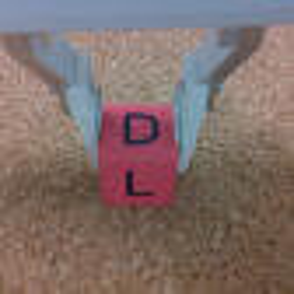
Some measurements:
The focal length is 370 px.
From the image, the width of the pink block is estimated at 3.3 cm.
